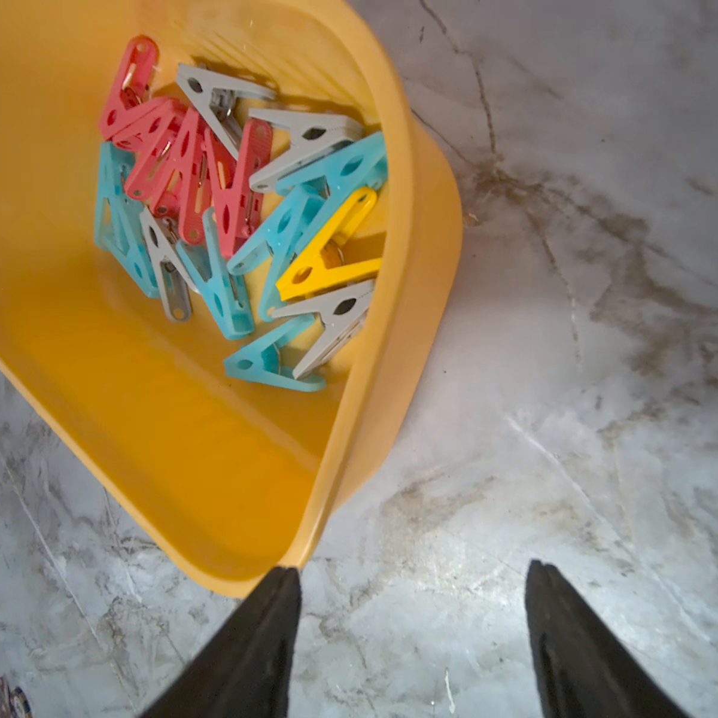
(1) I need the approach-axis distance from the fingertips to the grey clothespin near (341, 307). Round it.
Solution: 9 cm
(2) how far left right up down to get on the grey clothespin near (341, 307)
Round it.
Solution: left 3 cm, then up 3 cm
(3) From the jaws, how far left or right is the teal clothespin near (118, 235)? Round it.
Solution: left 16 cm
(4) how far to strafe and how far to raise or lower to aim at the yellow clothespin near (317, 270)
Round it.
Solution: left 4 cm, then up 5 cm
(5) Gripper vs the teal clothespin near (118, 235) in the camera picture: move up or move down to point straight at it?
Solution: up
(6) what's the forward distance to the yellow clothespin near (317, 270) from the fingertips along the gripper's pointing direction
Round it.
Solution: 9 cm
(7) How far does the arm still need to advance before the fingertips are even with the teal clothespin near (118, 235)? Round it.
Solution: 16 cm
